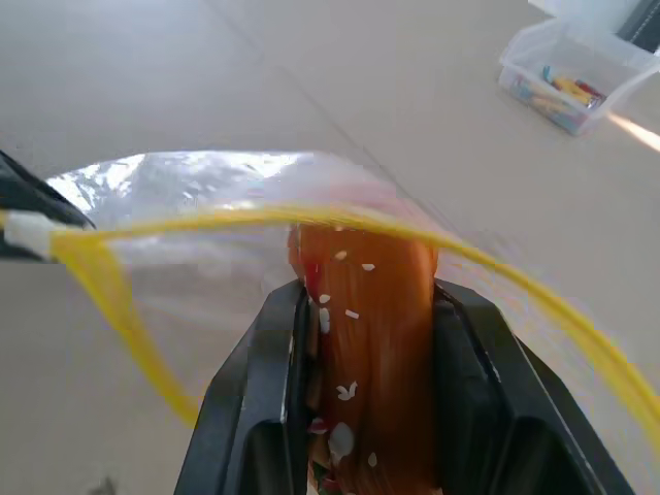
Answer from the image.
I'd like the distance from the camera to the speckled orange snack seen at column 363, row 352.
Approx. 7.2 centimetres.

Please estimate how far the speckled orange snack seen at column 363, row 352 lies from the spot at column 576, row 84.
Approx. 43.7 centimetres.

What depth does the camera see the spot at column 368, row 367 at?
Approx. 7.2 centimetres.

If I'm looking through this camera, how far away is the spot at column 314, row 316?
Approx. 7.8 centimetres.

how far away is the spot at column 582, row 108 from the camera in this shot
Approx. 35.8 centimetres.

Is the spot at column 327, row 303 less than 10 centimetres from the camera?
Yes.

